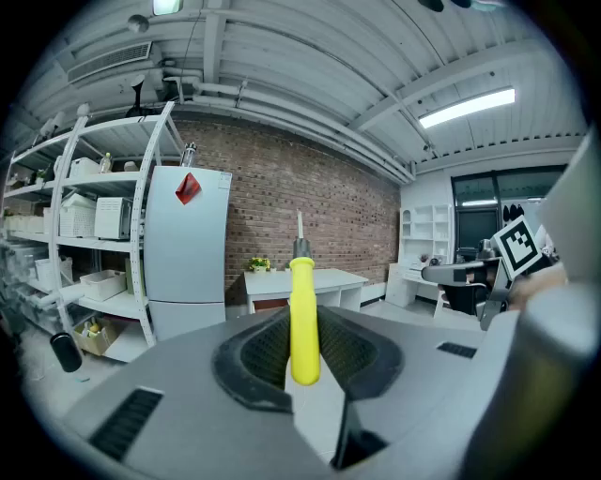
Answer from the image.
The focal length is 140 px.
[request] Give the pixel coordinates of the yellow handle. Not visible? Then just say "N/A".
[reply] (303, 319)
[request] how far is the point at (179, 296) from the desk seen at (336, 280) in real life
[feet] Digits only. Not visible? Then just say "N/A".
[reply] 4
